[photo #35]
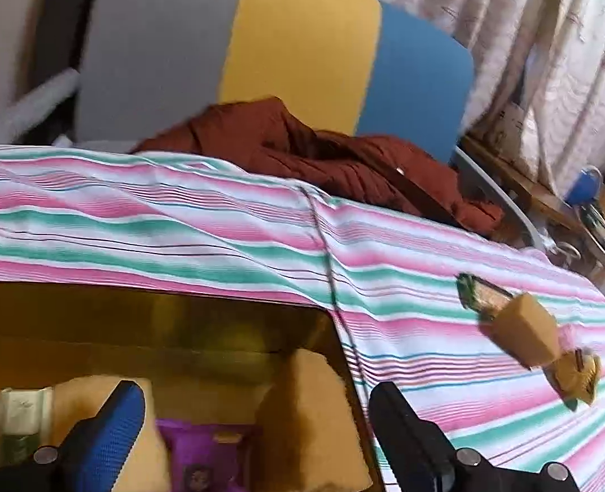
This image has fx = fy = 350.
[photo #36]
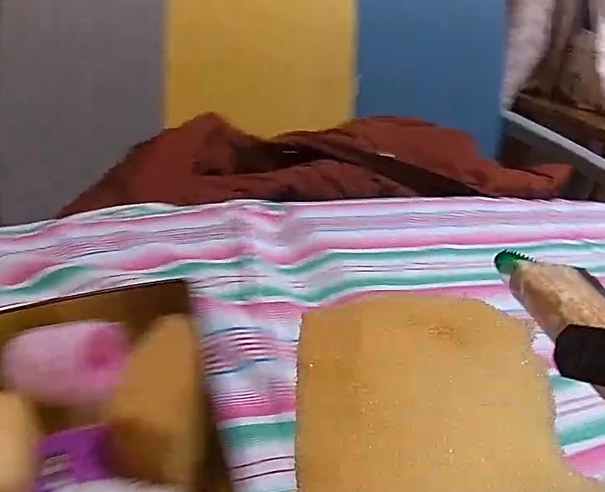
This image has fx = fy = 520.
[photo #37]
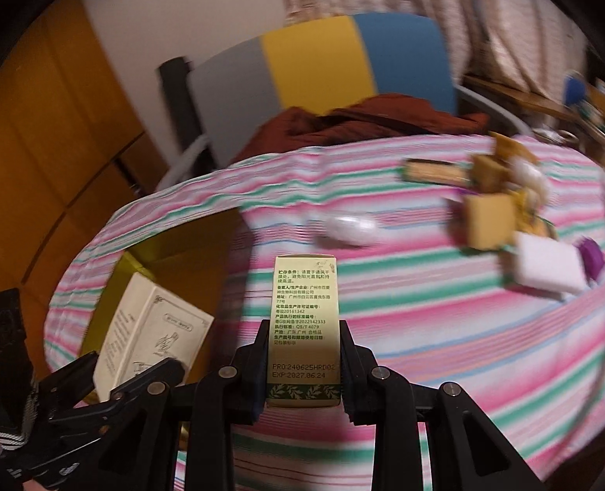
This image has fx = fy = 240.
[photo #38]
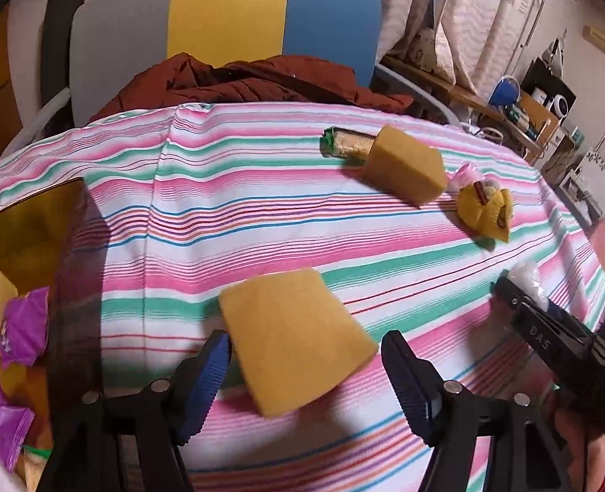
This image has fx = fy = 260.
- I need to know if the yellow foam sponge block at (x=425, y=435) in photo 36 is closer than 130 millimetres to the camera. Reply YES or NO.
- YES.
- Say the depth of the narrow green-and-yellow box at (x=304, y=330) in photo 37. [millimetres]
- Around 95 millimetres.
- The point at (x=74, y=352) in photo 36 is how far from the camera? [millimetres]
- Looks like 214 millimetres.
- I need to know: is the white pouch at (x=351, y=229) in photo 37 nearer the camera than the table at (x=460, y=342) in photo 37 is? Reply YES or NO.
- NO.
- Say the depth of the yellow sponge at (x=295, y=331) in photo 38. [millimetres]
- It's 109 millimetres away.
